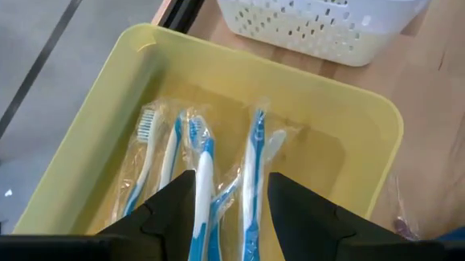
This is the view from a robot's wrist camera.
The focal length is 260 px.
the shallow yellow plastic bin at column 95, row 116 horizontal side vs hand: Left.
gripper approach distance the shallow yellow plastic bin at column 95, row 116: 9.6 cm.
